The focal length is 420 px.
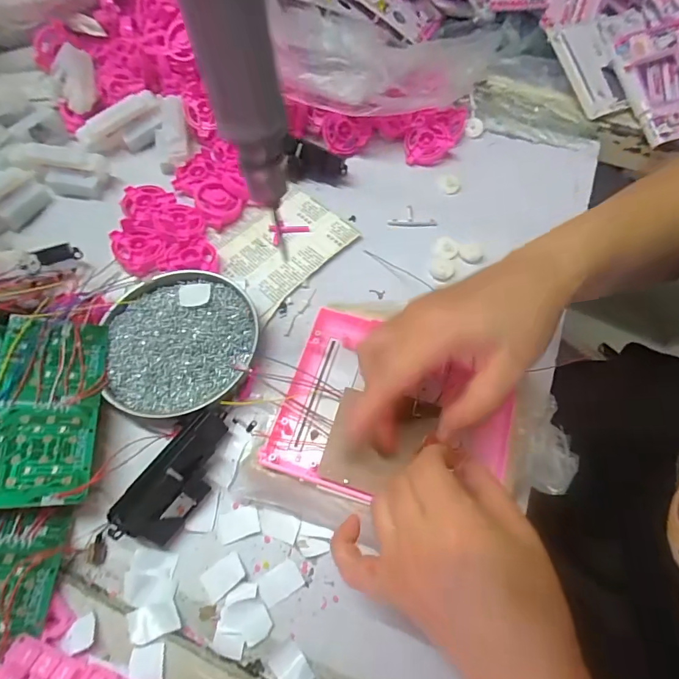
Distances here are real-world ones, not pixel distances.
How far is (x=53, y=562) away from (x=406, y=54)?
571 millimetres

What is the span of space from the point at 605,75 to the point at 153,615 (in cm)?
69.9

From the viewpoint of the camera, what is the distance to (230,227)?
428 mm

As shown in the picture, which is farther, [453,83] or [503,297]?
[453,83]

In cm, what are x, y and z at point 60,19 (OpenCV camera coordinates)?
(-34.3, -39.4, 51.0)

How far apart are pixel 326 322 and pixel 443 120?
12.39 inches

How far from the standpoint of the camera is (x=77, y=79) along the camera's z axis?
0.470 metres

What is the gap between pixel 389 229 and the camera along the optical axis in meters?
0.433

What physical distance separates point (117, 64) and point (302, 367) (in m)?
0.447

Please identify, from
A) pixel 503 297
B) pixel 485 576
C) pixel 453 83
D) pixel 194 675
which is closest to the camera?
pixel 485 576

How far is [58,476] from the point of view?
282 mm

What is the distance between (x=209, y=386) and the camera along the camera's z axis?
347 millimetres

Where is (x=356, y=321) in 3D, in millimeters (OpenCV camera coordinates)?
(14, -14, 331)

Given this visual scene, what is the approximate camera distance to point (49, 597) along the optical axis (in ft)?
0.867

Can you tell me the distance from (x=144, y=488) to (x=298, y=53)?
45.0 centimetres

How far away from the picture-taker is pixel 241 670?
263 mm

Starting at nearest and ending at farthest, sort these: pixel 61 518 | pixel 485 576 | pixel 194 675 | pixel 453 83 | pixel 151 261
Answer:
pixel 485 576 < pixel 194 675 < pixel 61 518 < pixel 151 261 < pixel 453 83

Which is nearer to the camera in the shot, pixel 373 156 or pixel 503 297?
pixel 503 297

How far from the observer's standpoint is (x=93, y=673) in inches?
9.55

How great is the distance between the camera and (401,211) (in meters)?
0.441

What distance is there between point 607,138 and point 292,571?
570 mm

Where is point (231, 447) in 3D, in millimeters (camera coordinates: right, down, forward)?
(-87, 87, 334)
